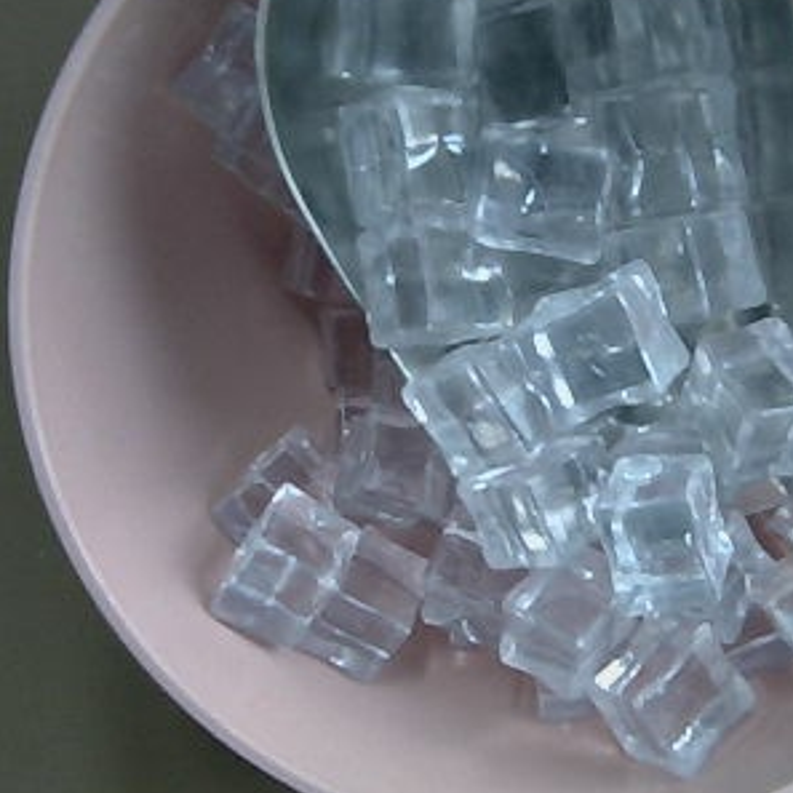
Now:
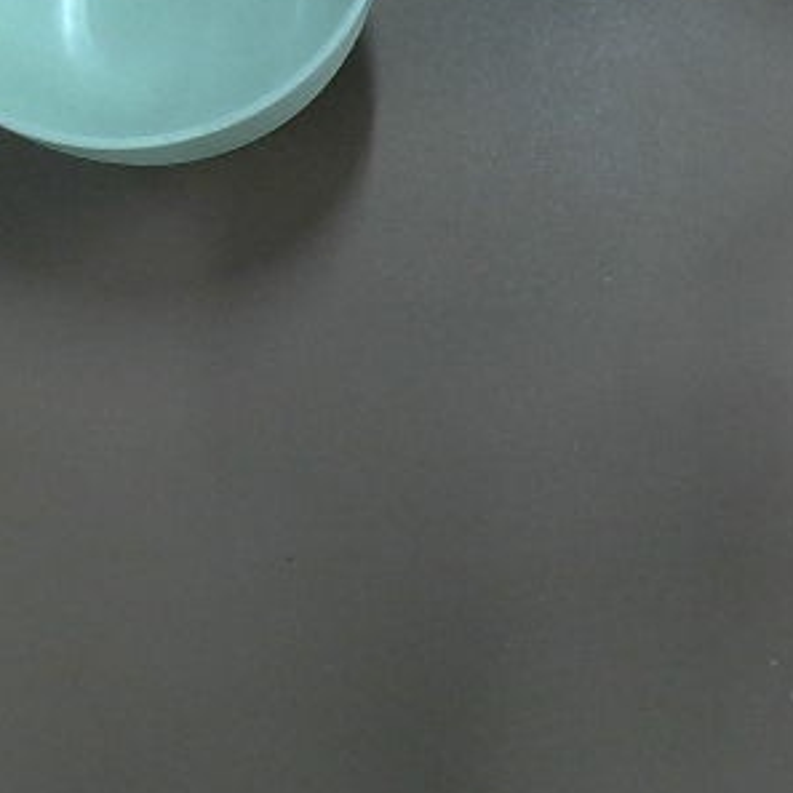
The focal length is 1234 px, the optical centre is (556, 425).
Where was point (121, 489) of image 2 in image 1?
out of view
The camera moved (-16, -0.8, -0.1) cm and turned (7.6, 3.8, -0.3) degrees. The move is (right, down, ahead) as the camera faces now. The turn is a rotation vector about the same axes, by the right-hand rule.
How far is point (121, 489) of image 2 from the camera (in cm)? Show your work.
Match in image 1: out of view, so can't triangulate
Depth: about 35.2 cm
